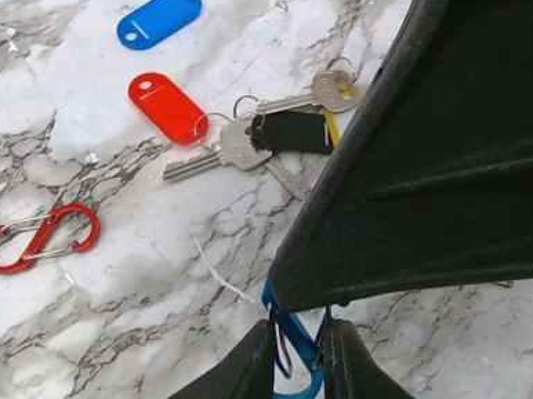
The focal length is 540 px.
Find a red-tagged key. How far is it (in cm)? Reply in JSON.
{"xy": [160, 100], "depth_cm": 26.3}
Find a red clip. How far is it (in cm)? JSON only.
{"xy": [50, 220], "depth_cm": 23.8}
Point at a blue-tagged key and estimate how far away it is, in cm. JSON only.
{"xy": [176, 8], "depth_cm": 28.3}
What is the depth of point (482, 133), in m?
0.107
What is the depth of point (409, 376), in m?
0.241
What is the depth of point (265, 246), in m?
0.251
